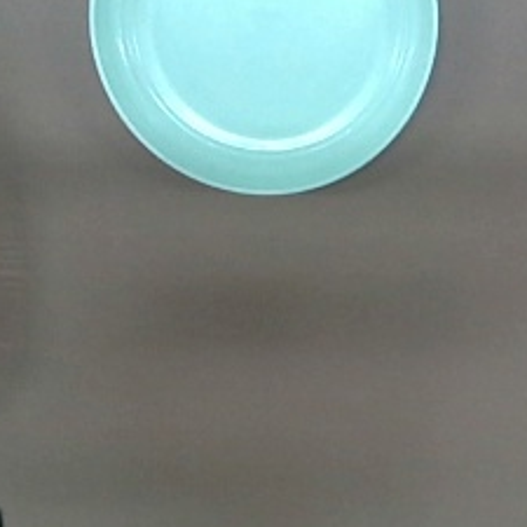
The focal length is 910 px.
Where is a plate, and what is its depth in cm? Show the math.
Pixel: (265, 15)
Endpoints: (90, 17), (436, 17)
Apparent span = 436 − 90 = 346 px
True span ≈ 19.7 cm
Depth = focal length × true span / apparent span = 910 × 19.7 / 346 = 51.8 cm
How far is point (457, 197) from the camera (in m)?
0.565
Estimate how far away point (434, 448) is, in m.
0.602
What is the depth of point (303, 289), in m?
0.577
